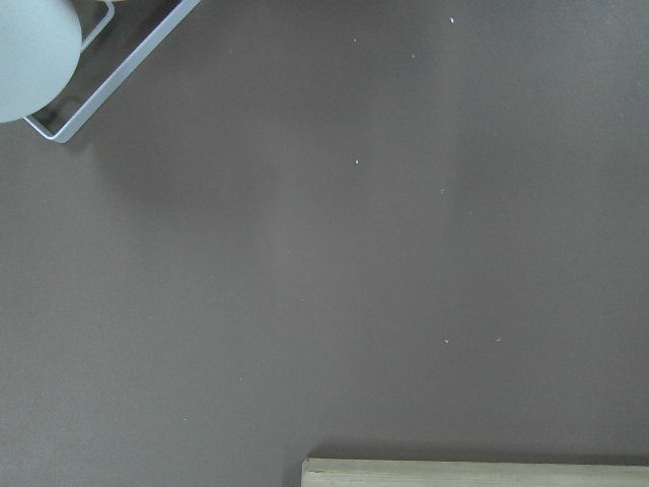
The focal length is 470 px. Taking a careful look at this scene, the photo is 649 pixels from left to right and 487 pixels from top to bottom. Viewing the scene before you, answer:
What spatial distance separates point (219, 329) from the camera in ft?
1.02

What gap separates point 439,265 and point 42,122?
27.2cm

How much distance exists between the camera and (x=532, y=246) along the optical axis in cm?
32.0

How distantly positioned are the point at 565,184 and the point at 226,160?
0.746 feet

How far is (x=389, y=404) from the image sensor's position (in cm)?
32.0

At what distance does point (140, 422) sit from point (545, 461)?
0.28 m

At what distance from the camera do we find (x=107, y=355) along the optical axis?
309 mm

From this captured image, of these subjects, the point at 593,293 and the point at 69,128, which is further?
the point at 593,293

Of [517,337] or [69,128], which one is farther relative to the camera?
[517,337]

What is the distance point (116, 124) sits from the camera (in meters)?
0.30

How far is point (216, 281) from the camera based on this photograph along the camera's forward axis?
1.018 ft

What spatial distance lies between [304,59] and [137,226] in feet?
0.50

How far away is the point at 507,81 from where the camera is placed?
31.4 centimetres

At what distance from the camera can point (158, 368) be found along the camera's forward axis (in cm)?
31.1

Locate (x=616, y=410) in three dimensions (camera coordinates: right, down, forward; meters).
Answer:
(0.204, 0.115, 0.329)

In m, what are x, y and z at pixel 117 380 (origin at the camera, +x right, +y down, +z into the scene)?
(-0.137, 0.089, 0.310)

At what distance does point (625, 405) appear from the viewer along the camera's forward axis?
1.079ft

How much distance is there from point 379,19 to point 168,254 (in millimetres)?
206

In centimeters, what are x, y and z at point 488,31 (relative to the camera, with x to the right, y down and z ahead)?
(10.8, -14.2, 31.2)

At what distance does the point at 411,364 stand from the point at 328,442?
7.7cm
